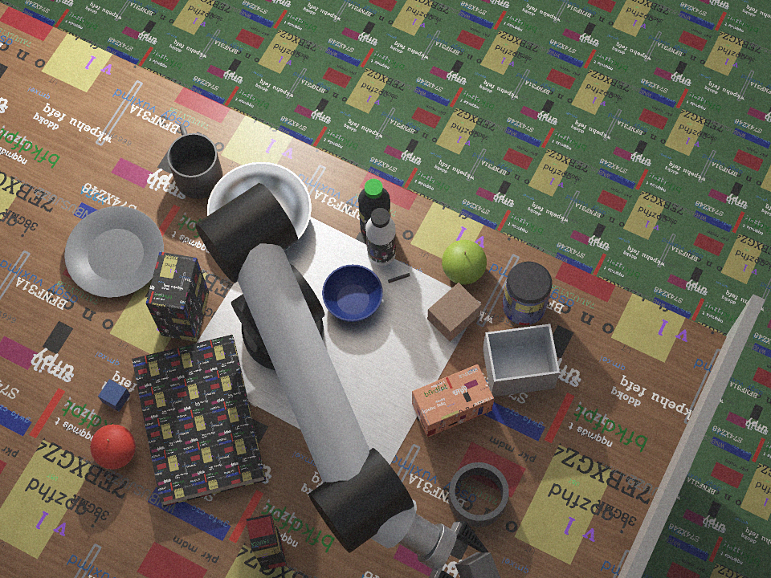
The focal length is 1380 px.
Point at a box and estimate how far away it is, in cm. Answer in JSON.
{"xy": [452, 400], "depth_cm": 220.6}
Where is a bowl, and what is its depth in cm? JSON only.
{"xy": [352, 293], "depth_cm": 234.5}
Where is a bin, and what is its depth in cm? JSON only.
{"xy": [520, 360], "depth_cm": 230.0}
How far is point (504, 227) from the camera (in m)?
3.232
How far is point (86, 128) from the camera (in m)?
2.473
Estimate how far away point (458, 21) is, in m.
3.440
